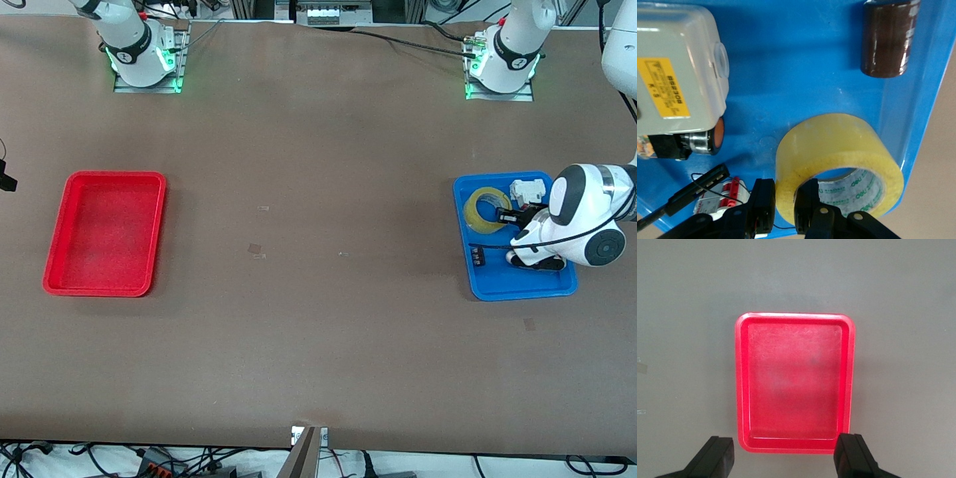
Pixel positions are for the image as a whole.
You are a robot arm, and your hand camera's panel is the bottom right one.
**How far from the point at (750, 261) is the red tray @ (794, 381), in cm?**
Best guess: 29.1 centimeters.

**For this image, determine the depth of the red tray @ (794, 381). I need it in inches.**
22.0 inches, roughly.

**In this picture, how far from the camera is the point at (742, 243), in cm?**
It's 52.0 centimeters away.

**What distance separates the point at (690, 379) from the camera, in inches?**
Maybe 22.3 inches.

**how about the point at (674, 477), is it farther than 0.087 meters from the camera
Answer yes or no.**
Yes.

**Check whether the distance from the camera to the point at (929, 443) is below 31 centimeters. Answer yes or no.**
No.

